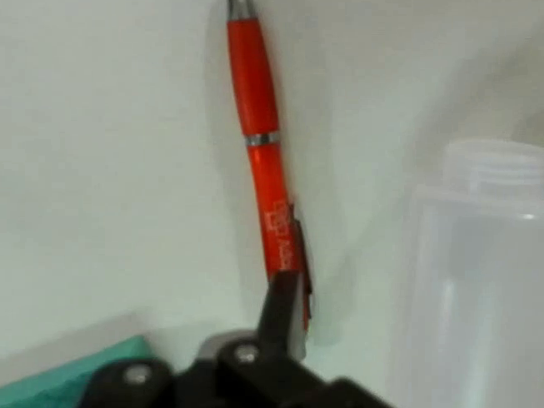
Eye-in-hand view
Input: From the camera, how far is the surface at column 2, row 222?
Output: About 23.7cm
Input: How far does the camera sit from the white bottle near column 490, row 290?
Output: About 20.7cm
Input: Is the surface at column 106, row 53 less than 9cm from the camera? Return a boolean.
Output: False
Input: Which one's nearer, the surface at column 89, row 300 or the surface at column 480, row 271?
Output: The surface at column 480, row 271
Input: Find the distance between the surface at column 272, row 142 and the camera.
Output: About 21.1cm
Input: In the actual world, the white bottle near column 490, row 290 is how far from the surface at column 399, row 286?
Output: About 3.6cm
